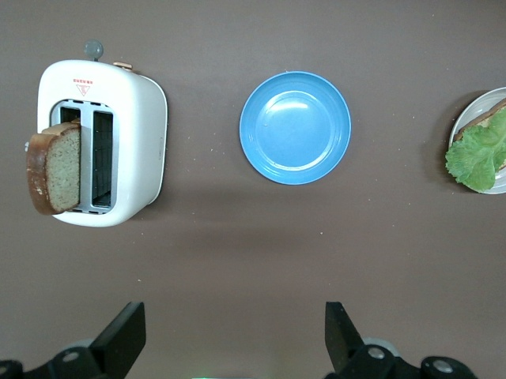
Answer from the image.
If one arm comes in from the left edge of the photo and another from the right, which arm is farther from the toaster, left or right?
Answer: Right
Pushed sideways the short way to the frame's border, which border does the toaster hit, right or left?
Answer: Left
